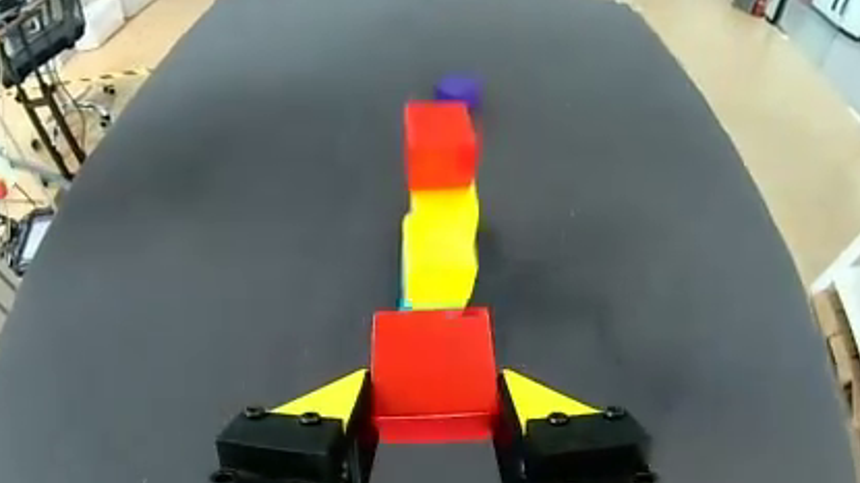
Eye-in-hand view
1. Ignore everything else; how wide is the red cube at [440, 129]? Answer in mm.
30 mm wide.
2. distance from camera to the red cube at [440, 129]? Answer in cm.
I'd estimate 19.4 cm.
